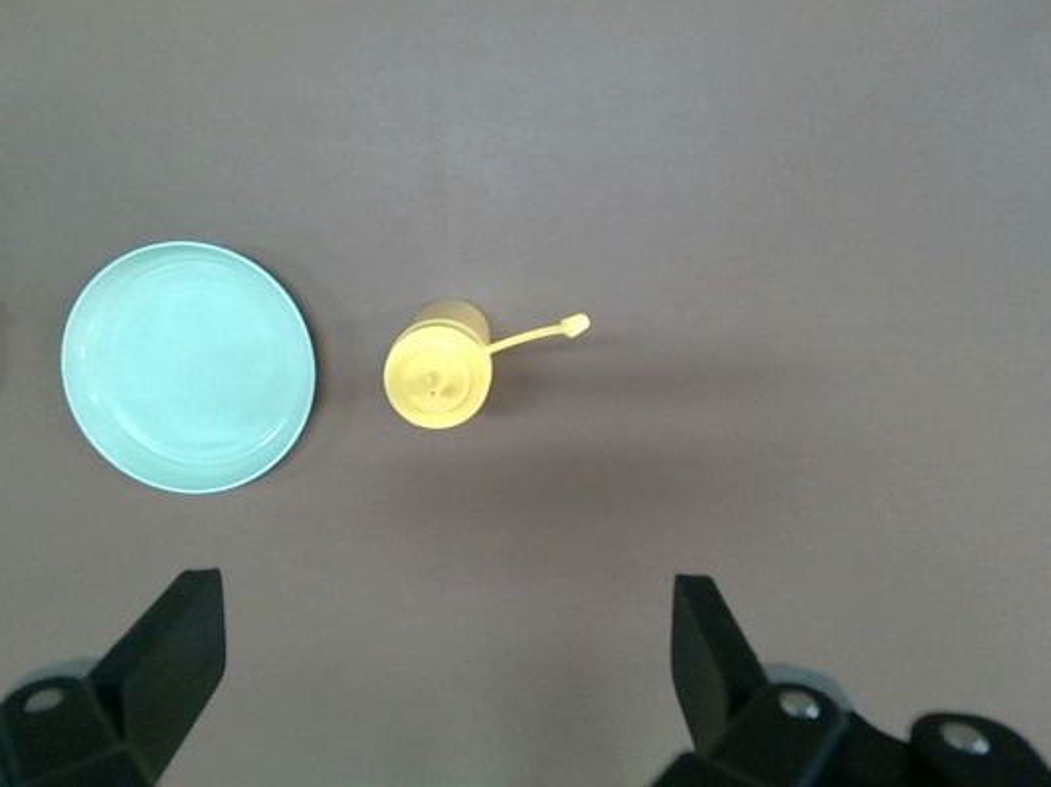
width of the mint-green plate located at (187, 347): 19.9 centimetres.
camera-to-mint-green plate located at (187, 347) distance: 60.7 centimetres.
